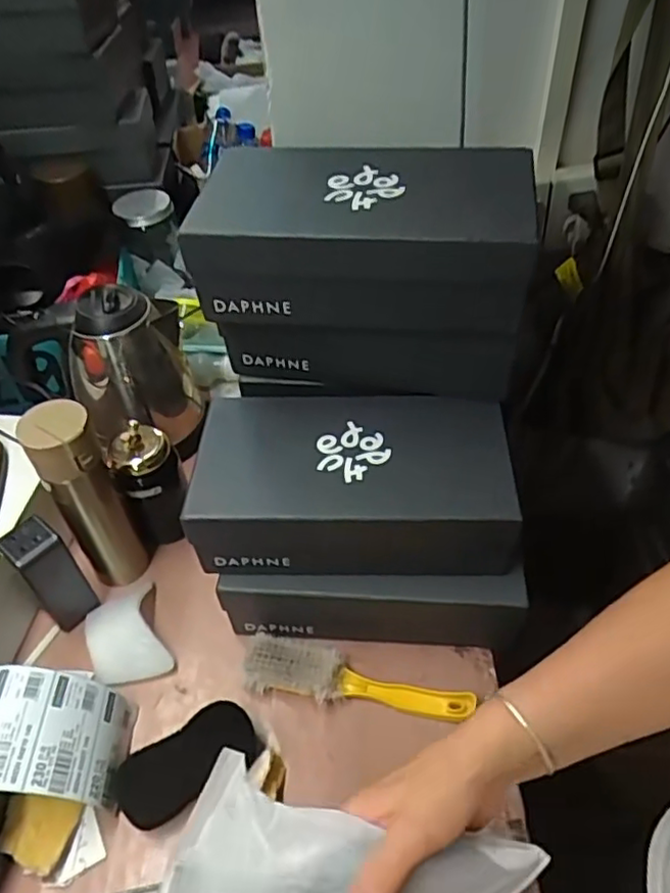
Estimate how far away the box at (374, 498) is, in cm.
63.6
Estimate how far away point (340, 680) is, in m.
0.62
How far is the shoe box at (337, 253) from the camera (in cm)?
59.6
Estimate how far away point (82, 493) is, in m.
0.65
